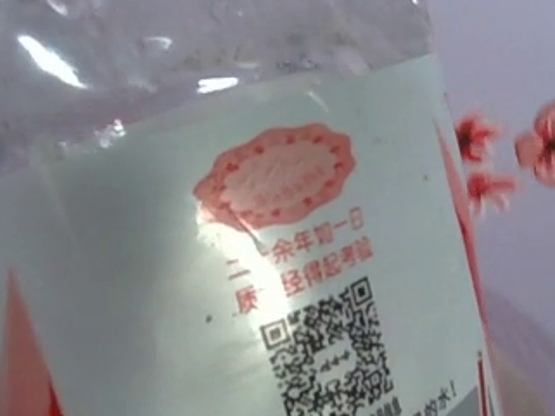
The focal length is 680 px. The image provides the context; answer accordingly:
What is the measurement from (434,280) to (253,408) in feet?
0.077

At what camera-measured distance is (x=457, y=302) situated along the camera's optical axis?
0.231 ft

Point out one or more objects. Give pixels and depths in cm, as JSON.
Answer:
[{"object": "red-labelled bottle", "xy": [201, 251], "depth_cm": 5.6}]

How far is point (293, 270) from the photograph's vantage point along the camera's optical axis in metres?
0.058

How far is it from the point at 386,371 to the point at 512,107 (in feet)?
1.604

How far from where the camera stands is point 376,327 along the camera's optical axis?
62mm

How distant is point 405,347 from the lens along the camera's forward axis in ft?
0.210

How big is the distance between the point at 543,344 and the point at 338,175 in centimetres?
42.6

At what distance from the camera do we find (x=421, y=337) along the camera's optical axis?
65mm

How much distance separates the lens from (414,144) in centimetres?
6.8

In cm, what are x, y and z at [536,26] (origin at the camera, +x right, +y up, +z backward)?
(18.7, 13.1, -48.3)

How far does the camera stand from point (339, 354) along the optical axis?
0.195 ft

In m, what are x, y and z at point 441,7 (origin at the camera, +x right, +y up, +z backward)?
(0.119, 0.145, -0.489)

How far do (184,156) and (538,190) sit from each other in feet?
1.732

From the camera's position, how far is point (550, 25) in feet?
1.576
